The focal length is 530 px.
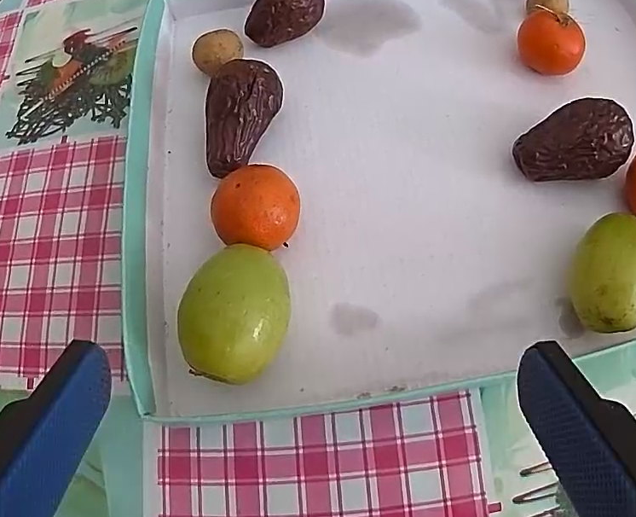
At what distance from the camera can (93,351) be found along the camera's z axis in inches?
4.01

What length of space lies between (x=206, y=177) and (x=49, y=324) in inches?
3.89

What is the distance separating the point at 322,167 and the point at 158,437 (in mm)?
134

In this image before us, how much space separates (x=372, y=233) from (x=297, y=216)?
0.035 metres

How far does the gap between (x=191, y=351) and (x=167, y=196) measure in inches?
3.33

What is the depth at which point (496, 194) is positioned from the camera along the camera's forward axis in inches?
8.65

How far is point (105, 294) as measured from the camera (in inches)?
8.51

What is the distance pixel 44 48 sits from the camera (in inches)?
11.06

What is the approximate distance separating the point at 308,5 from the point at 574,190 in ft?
0.516

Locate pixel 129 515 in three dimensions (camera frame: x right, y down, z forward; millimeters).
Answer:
(-72, 102, 178)

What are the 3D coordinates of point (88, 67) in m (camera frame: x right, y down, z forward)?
(-0.135, -0.109, 0.271)

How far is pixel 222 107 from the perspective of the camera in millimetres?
217

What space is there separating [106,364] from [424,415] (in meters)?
0.124

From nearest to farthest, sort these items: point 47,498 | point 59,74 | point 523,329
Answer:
point 47,498
point 523,329
point 59,74

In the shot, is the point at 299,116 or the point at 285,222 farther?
the point at 299,116

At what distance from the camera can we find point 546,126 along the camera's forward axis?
207 millimetres

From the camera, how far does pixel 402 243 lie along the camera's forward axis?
0.702 feet

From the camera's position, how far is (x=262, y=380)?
19.7cm

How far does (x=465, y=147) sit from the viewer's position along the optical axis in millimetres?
229

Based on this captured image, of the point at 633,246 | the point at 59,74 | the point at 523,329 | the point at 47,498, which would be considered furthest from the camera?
the point at 59,74

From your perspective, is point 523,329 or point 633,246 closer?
point 633,246

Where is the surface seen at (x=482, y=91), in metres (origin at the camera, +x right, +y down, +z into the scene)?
(0.082, -0.081, 0.241)

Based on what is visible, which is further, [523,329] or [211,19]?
[211,19]
